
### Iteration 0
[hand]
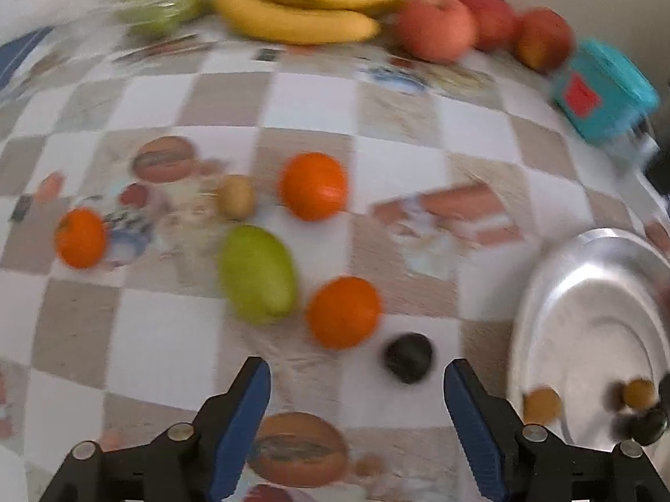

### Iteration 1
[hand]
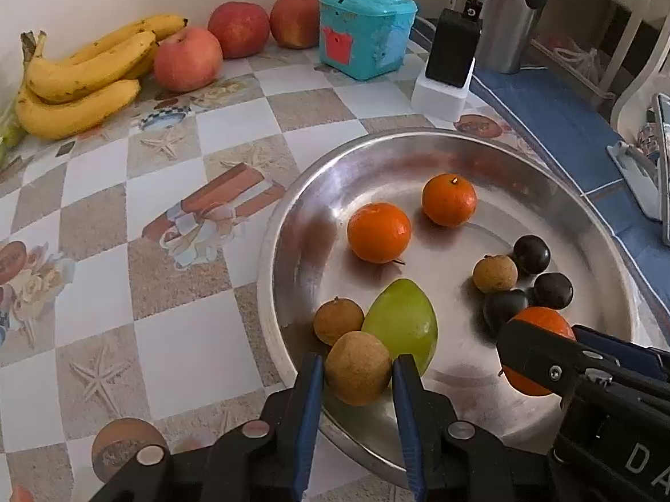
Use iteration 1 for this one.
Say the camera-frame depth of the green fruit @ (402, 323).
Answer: Around 15.8 cm
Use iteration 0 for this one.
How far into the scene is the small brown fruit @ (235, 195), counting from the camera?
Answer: Around 18.3 cm
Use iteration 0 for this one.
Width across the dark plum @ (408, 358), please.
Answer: Around 2.7 cm
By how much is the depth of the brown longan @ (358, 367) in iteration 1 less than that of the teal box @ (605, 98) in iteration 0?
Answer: 11.4 cm
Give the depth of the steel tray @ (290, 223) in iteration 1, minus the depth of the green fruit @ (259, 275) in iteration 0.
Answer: 3.4 cm
